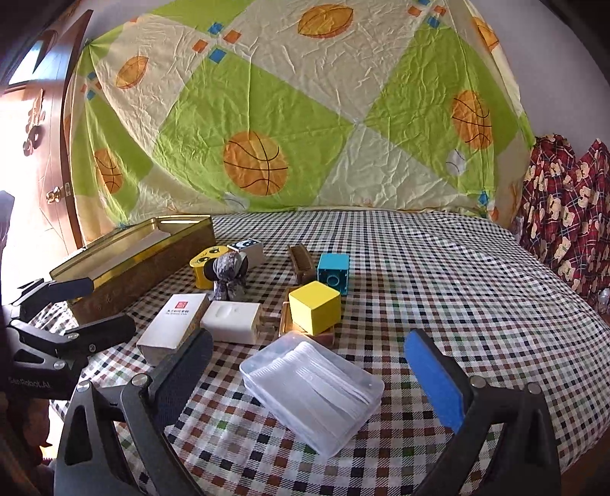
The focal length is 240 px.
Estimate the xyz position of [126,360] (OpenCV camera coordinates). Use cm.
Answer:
(-16.2, 8.7, 14.8)

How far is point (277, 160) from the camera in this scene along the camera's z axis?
48.5 cm

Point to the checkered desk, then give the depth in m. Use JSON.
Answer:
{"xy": [457, 289], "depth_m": 0.231}

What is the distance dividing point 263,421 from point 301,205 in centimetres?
47.9

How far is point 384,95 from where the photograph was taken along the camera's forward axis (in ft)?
1.320

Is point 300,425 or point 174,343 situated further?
point 174,343

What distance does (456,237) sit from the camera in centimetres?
38.3

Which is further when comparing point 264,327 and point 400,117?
point 400,117

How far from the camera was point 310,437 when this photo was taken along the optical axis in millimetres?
94

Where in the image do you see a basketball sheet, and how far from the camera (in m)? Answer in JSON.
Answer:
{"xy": [305, 114], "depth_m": 0.438}

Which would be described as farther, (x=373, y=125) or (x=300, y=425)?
(x=373, y=125)

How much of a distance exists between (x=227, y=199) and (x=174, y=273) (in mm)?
309

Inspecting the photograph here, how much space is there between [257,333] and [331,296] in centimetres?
7.0

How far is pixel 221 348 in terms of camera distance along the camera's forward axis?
0.573 feet

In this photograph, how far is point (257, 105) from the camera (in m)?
0.429

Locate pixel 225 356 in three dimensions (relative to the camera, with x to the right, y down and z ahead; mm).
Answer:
(-65, 74, 167)

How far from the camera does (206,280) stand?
25.5 centimetres

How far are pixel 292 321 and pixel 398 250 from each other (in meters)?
0.223

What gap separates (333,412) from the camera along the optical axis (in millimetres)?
107
